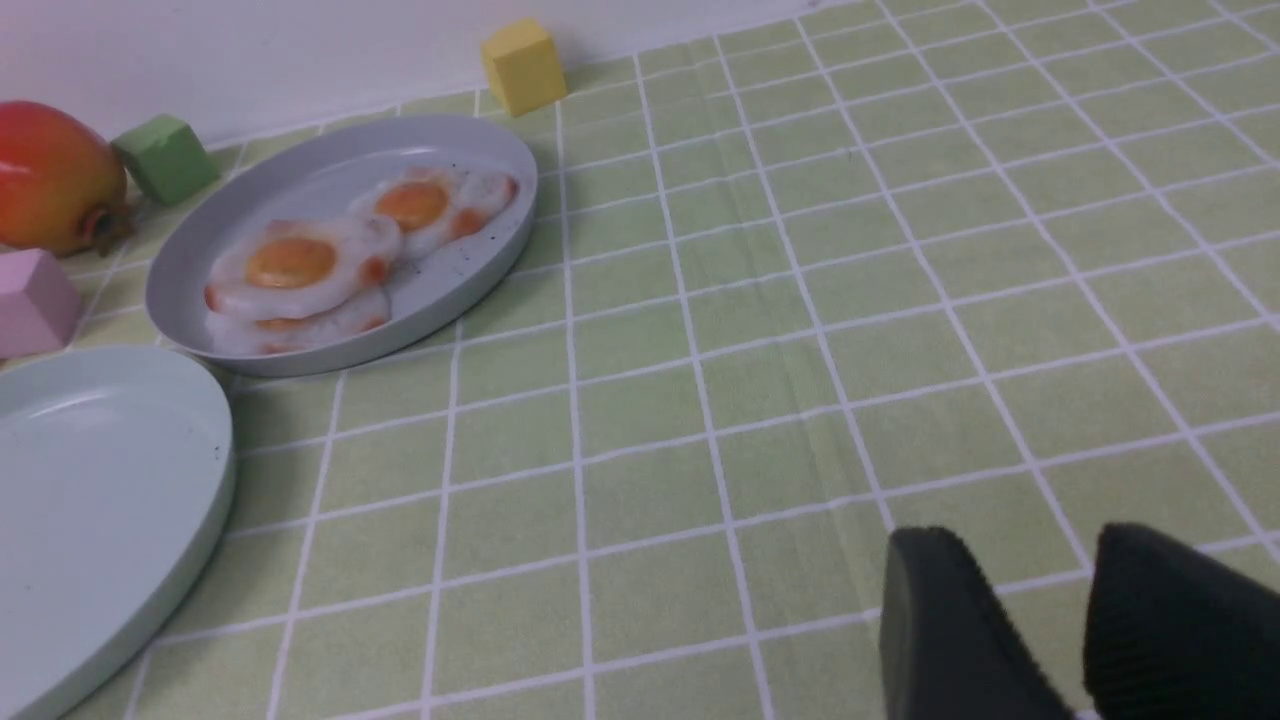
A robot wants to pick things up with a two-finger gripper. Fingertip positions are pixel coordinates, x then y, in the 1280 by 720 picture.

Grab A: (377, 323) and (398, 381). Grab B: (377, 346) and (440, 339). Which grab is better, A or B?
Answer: A

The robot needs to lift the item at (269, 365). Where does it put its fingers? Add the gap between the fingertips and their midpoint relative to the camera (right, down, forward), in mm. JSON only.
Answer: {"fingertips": [[400, 311], [429, 372]], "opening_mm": 47, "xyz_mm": [-102, -15, 378]}

